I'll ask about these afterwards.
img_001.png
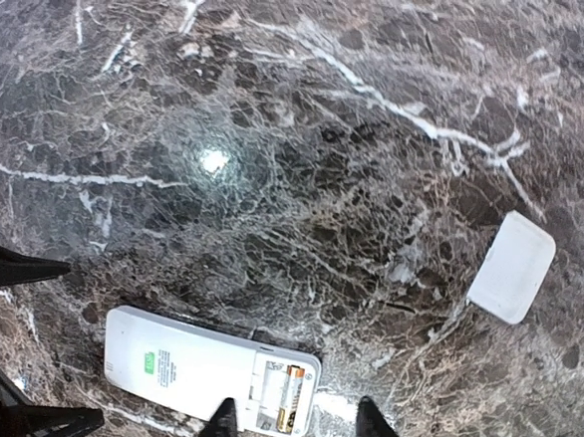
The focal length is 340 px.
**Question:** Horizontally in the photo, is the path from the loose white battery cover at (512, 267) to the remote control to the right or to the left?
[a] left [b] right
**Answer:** a

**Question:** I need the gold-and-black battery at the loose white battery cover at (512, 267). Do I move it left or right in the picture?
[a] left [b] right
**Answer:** b

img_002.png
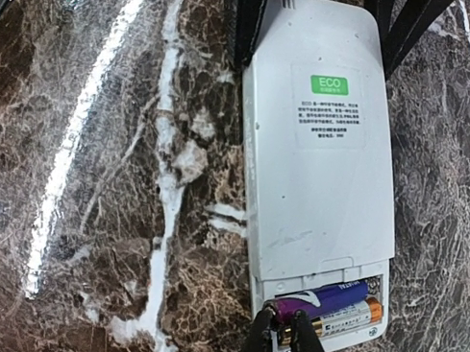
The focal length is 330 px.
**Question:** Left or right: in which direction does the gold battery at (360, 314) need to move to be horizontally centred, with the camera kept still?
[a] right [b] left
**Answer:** b

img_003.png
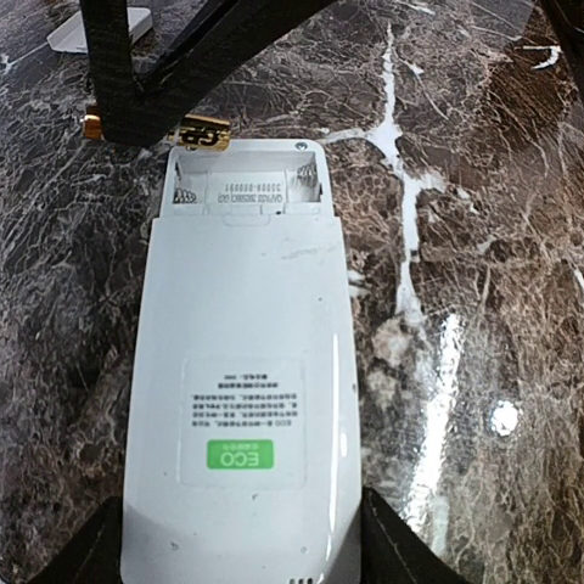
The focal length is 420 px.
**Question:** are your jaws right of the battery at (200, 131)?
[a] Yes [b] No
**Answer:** a

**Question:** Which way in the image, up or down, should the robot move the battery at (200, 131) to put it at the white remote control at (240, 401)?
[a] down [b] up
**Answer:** a

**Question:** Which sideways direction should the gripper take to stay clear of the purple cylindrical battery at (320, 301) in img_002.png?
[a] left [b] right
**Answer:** a

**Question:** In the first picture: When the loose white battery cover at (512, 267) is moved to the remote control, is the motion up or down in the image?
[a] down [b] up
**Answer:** a

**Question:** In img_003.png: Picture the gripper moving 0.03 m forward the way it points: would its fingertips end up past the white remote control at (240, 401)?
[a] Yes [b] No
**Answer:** a

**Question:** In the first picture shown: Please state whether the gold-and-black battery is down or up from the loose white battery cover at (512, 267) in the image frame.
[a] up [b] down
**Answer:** b

